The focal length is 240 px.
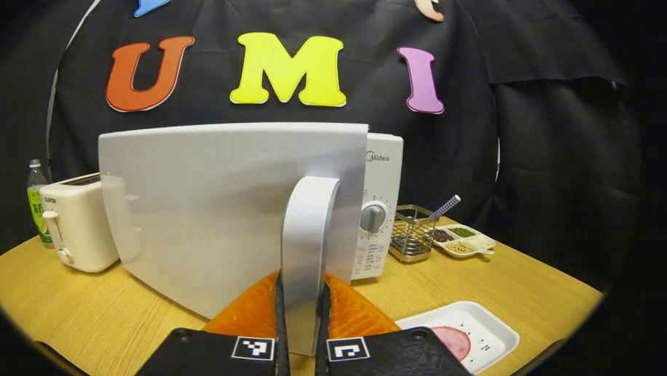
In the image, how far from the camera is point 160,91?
0.47 m

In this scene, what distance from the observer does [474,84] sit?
741 mm

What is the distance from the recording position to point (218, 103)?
0.54 m

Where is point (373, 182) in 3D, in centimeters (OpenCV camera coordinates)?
(4.7, -0.7, 27.2)

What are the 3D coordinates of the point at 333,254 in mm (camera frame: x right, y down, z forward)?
(1, 47, 139)

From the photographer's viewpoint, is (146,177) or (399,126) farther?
(399,126)

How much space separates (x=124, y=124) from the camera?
0.44 m

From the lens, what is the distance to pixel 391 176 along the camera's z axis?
0.28 m

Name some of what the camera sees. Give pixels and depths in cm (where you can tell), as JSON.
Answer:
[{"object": "food", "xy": [453, 339]}, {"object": "microwave oven", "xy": [378, 205], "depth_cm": 28.2}]

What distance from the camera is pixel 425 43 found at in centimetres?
66.6

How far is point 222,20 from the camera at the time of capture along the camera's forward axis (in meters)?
0.48

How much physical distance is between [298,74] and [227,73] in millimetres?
207

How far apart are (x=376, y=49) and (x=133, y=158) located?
0.77 metres

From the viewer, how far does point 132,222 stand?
163 mm

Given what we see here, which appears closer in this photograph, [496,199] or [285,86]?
[285,86]

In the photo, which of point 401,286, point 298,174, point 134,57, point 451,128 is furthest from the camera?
point 451,128

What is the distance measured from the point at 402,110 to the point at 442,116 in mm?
170

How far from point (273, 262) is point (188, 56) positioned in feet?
2.34
